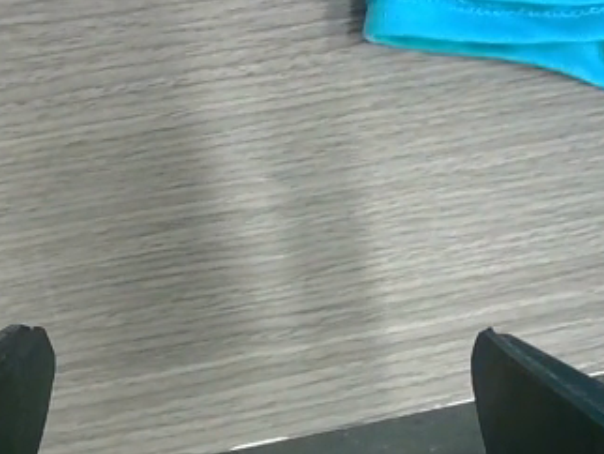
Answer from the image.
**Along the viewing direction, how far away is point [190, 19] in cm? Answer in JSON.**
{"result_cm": 22}

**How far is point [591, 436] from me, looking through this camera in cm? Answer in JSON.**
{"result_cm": 10}

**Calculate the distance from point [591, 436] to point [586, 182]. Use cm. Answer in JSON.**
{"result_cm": 16}

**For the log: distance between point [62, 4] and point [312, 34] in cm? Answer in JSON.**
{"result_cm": 7}

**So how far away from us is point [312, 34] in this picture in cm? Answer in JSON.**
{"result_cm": 23}

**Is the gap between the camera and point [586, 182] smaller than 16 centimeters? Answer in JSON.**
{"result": false}

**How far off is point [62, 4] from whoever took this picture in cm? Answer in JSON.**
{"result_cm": 21}

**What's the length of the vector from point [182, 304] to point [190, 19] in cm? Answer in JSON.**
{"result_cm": 9}

